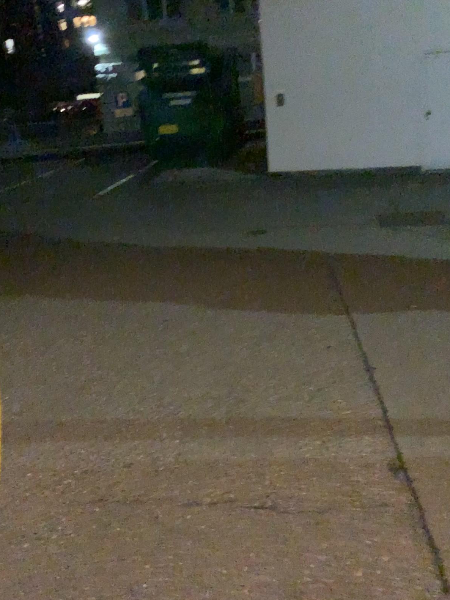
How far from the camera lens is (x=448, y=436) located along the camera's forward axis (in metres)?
2.64

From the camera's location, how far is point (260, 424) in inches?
114

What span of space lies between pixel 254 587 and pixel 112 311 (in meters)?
3.17

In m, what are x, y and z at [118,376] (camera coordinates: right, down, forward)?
(-0.63, 0.45, 3.57)

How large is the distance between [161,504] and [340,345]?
1.81 meters

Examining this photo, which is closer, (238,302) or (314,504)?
(314,504)

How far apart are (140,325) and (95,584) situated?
2549 millimetres

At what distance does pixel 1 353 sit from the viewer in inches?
162

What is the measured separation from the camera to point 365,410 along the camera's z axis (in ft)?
9.68

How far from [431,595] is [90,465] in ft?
4.91

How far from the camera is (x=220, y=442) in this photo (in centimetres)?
278

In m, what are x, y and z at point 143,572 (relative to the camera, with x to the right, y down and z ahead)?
(-0.27, 0.89, 2.00)

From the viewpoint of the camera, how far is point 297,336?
13.1 ft

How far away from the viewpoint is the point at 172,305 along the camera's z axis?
4.84 metres

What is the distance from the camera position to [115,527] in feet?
7.33

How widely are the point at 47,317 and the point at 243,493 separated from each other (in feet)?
9.61

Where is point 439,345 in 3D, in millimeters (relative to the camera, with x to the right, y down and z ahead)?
(1295, 273, 3646)

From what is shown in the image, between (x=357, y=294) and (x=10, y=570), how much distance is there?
11.1ft

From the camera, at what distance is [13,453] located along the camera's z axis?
2831 millimetres
